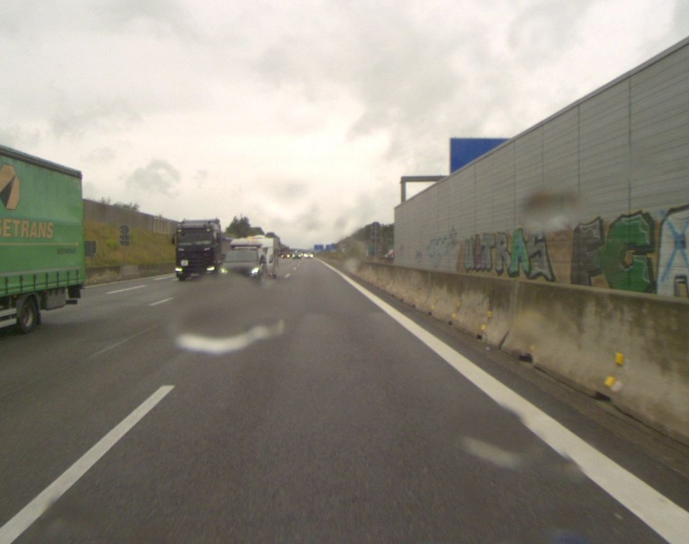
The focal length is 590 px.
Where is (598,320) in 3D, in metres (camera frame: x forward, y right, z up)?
(5.95, 2.49, -0.48)

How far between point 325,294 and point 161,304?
5.69m

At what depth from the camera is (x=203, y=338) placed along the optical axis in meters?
11.3

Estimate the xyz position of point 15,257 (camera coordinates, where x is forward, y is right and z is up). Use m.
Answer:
(11.19, -6.50, 0.28)

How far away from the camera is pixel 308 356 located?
9317mm

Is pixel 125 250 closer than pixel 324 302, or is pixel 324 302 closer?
pixel 324 302

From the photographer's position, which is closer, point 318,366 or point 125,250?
point 318,366

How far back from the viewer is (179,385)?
7508 mm

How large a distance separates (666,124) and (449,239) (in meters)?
15.2

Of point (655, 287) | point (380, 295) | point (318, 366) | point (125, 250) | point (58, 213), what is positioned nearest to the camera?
point (318, 366)

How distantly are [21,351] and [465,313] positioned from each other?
822 cm

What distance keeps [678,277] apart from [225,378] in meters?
7.13

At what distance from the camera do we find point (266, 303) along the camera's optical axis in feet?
61.1

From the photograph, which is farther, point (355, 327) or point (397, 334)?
point (355, 327)

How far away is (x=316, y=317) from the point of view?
14.7m

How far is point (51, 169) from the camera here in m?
12.8

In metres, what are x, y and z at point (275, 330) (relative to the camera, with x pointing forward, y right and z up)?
(12.42, -1.49, -1.24)

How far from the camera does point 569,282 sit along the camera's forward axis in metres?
13.3

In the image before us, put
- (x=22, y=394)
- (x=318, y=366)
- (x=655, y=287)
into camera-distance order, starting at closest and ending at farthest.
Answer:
(x=22, y=394)
(x=318, y=366)
(x=655, y=287)

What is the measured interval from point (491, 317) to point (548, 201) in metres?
6.14

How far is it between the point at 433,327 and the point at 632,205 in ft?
14.4

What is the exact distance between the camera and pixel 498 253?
18415mm

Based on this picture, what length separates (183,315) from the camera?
15.8 meters
